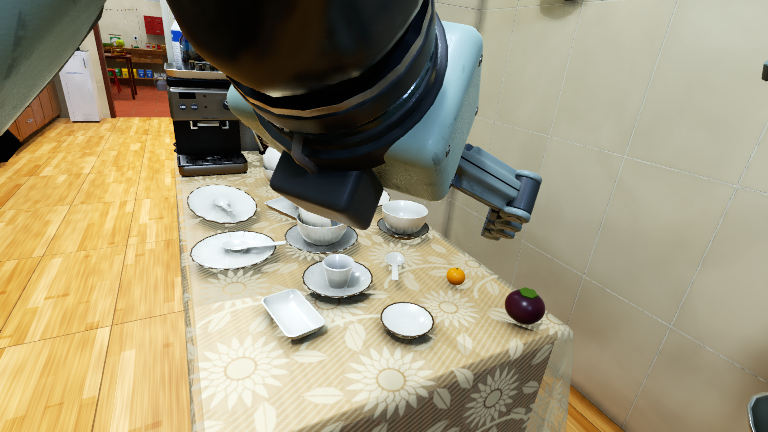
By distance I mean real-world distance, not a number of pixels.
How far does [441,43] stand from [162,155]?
4331mm

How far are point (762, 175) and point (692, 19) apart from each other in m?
0.437

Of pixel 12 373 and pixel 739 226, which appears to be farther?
pixel 12 373

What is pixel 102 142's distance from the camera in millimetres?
4038

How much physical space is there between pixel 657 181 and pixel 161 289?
6.685 feet

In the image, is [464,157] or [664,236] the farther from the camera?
[664,236]

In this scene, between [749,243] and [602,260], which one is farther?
[602,260]

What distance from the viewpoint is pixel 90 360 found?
1374 millimetres

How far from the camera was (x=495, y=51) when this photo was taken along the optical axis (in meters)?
1.587

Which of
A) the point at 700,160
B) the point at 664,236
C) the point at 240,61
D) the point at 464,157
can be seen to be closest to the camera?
the point at 240,61

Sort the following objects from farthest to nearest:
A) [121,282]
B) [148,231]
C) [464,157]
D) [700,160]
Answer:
[148,231], [121,282], [700,160], [464,157]

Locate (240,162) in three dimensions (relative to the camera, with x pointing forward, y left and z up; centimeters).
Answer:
(113.7, 43.5, 16.2)

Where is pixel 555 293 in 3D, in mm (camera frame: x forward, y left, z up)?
(1464, -669, -302)

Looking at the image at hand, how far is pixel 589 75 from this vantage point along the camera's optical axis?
1242 millimetres

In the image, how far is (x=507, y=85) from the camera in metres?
1.552

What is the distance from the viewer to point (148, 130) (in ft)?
15.456

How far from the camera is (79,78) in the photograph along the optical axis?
4.606m

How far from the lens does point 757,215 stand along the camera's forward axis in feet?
3.003

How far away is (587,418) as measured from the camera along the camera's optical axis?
131.6cm

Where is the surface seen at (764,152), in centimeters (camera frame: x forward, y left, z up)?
(89.1, -90.3, 15.1)

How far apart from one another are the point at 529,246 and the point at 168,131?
4762 mm

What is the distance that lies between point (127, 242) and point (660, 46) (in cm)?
259.4

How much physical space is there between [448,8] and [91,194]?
9.120 feet
